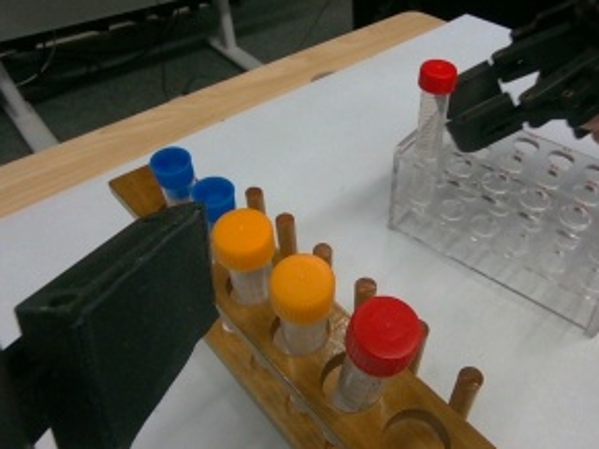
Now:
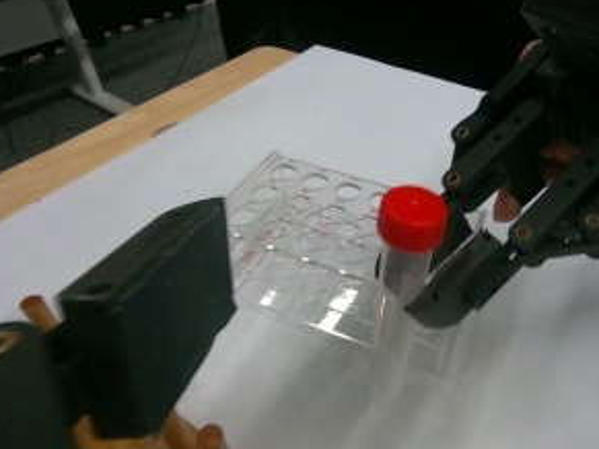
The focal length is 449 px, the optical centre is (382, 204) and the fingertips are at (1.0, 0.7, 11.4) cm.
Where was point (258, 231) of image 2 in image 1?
[439, 172]
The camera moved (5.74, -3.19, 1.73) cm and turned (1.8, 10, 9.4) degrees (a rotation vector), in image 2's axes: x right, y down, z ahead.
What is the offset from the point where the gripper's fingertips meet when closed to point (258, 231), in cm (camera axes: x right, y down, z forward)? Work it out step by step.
Match in image 1: (439, 172)
Lens distortion: small
Corrected for the turn = (439, 172) rotated by (-1.8, -10, -9.4) degrees = (356, 184)
Parallax in x = 356 - 258 = 98 px
Pixels from centre = 356 - 382 = -26 px
Depth = (focal length * move right - pixels from centre * move ahead) / parallax = (449 * 5.74 - (-26) * 1.73) / 98 = (2577.26 - (-44.98)) / 98 = 2622.24 / 98 = 26.8 cm
Right of the camera = (x - centre x) * depth / focal length = (258 - 382) * 26.8 / 449 = -7.4 cm
Down from the camera = (y - centre y) * depth / focal length = (231 - 204) * 26.8 / 449 = 1.6 cm
Offset = (right, down, depth) - fingertips = (-7.4, 1.6, 26.8) - (1.0, 0.7, 11.4) = (-8.4, 0.9, 15.4) cm
Would the fingertips close on that exact spot? no
